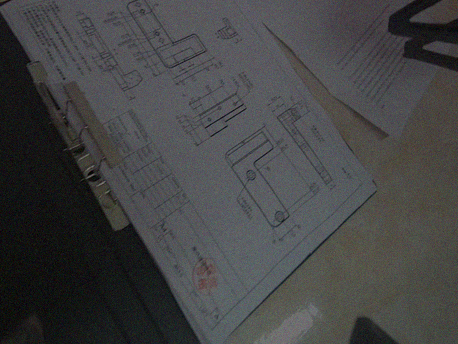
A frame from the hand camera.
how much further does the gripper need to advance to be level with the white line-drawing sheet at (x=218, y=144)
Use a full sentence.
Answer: Depth-wise, along the approach, the white line-drawing sheet at (x=218, y=144) lies in front of the fingers by 18.8 centimetres.
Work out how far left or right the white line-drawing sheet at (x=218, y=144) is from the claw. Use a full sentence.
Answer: I need to move sideways to line up with the white line-drawing sheet at (x=218, y=144), and the move is 2.4 centimetres right.
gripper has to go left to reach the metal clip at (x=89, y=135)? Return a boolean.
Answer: true
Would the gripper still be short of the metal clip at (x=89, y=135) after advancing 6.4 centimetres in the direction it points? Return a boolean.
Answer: true
